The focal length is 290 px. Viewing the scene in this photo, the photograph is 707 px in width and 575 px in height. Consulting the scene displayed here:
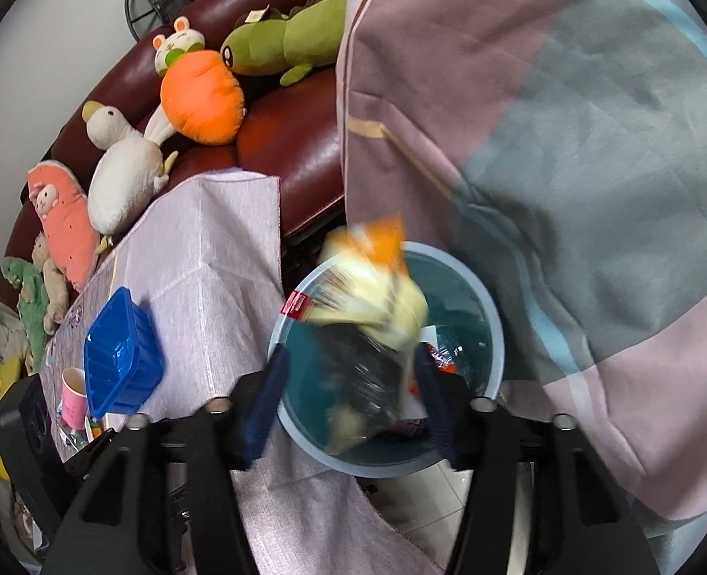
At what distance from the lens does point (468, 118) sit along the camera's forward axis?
0.15 m

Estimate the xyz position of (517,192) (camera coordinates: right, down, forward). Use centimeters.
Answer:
(9.1, -5.1, 13.5)

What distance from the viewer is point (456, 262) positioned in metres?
0.26

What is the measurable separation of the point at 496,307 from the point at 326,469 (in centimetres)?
22.9

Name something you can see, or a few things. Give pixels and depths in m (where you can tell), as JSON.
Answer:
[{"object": "red sofa", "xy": [305, 149], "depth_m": 0.468}, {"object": "bin", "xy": [496, 351], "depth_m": 0.215}, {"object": "pink cup", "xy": [71, 394]}]

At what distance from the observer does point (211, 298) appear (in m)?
0.29

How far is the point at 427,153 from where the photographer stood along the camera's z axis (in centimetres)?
19.2

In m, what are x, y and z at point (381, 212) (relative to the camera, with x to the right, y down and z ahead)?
(0.030, -0.080, 0.300)

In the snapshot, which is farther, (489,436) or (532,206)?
(532,206)

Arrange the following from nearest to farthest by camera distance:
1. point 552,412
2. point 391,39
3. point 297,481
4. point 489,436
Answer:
point 489,436, point 391,39, point 552,412, point 297,481

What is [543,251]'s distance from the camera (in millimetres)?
136

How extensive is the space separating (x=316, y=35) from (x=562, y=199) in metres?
0.65

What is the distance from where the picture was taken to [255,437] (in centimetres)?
7.2

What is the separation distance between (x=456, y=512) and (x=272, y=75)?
3.875 feet

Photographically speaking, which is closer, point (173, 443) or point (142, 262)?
point (173, 443)

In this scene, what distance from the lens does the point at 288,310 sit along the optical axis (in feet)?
1.02

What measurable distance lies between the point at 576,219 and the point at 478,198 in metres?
0.07

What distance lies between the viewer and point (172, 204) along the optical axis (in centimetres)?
40.3
